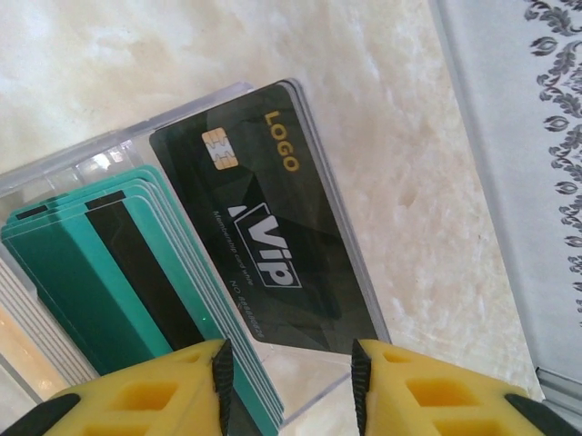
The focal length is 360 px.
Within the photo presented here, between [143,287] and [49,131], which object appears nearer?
[143,287]

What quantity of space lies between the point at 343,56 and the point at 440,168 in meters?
0.11

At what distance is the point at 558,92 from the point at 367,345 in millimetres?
264

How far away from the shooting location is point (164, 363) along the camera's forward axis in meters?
0.08

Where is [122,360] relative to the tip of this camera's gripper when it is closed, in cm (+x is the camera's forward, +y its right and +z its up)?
(0.2, -4.6, -0.2)

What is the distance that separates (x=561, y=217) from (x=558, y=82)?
0.12 meters

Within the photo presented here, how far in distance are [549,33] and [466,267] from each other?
17.3 cm

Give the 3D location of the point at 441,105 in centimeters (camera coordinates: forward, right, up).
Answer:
(24.8, 10.5, 8.1)

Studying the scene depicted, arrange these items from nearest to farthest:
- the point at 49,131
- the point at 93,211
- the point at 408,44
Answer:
the point at 93,211 < the point at 49,131 < the point at 408,44

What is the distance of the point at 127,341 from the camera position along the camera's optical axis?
0.307ft

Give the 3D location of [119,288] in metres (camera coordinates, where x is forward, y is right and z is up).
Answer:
(0.090, -0.043, -0.017)

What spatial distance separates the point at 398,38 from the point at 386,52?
0.02 meters

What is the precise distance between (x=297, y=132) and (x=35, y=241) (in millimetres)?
70

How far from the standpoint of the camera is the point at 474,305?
305 millimetres

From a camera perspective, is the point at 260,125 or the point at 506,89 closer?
the point at 260,125

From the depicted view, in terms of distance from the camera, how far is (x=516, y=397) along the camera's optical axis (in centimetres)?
6.2

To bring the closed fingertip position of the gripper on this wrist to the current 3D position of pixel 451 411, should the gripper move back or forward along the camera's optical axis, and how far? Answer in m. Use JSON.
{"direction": "back", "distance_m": 0.035}

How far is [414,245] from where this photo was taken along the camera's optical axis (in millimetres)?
245

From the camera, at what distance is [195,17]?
14.3 centimetres

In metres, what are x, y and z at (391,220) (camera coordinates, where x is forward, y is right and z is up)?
(0.228, 0.064, 0.001)

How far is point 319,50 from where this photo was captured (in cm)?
18.2

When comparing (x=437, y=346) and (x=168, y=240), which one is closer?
(x=168, y=240)

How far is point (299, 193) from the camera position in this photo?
92mm

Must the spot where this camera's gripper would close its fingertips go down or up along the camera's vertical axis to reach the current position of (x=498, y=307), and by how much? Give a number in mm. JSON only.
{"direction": "down", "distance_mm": 45}

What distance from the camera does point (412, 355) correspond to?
79mm

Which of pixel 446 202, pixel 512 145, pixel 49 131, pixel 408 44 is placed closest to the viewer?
pixel 49 131

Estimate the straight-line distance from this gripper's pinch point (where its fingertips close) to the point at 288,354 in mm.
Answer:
102
